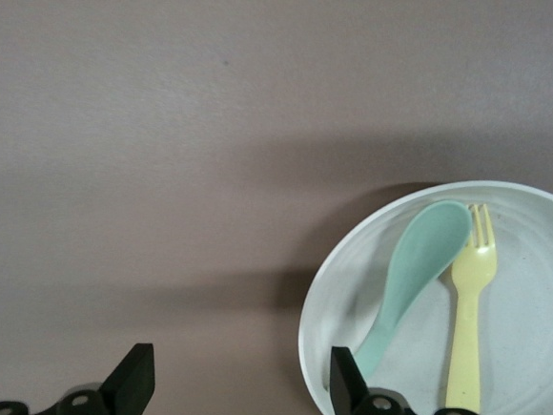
side-to-side offset of the plate at (523, 302) from fingertips
Roughly is fine. Don't use digits.
one hundred eighty-five millimetres right

Sideways adjustment for the fork at (475, 266)? Roughly is fine. Don't use digits.
one hundred forty-two millimetres right

What would it take, sideways and vertically, for the arm to point at the grey-green spoon at (435, 238)? Roughly is fine. Don't use digits.
one hundred fourteen millimetres right, then fifty-four millimetres up

Operator here: in the gripper camera, should I jog up or down to aim at the fork at (475, 266)?
up

How far is it, along the gripper's heading, from the fingertips to the plate at (523, 302)? Roughly is fine. Don't use digits.
eighty-four millimetres

how much further does the gripper need to advance to be level with the grey-green spoon at (435, 238)
Roughly is fine. Don't use digits.
sixty-six millimetres

Up or down, and how much, to bring the fingers in line with the plate at (523, 302) in the wrist camera picture? Roughly is fine. Don't use digits.
eight millimetres up

Tool tip moves 50 millimetres along its heading. Still short of the fork at (475, 266) afterwards?
yes

